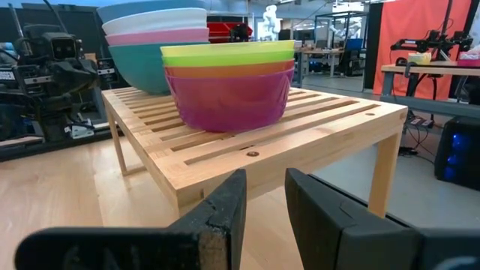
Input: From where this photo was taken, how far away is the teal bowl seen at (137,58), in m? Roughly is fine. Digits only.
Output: 0.31
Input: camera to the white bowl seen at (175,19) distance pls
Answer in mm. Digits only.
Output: 302
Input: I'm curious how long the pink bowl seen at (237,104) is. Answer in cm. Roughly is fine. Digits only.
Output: 9
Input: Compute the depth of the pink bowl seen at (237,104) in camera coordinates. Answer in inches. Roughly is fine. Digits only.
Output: 7
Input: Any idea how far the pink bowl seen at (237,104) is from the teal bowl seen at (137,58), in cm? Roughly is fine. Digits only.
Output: 20
